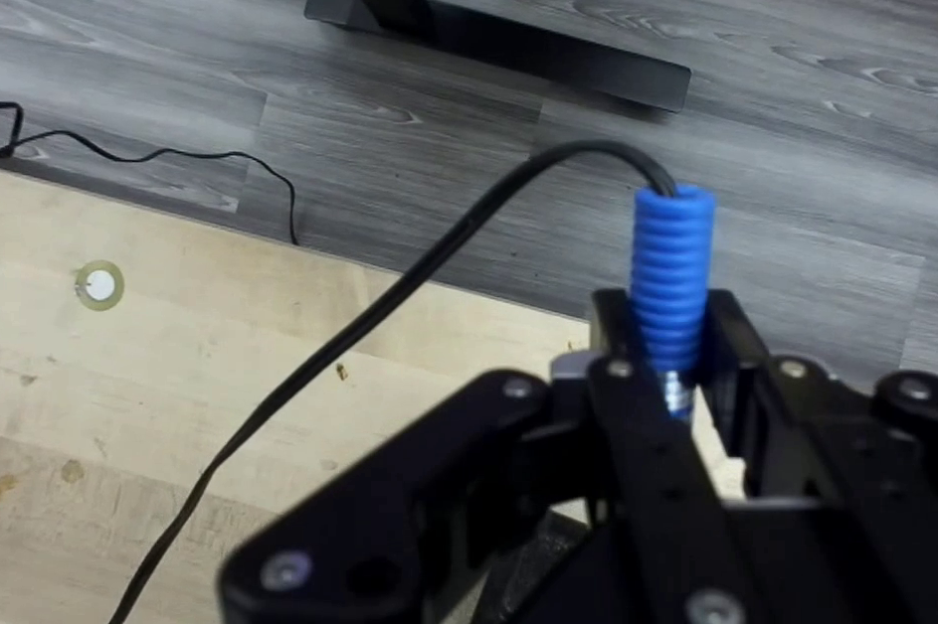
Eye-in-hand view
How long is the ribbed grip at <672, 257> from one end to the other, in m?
It comes to about 0.039 metres.
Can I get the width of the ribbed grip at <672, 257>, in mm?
It's about 16 millimetres across.
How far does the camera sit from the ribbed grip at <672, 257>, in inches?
6.1 inches or so.
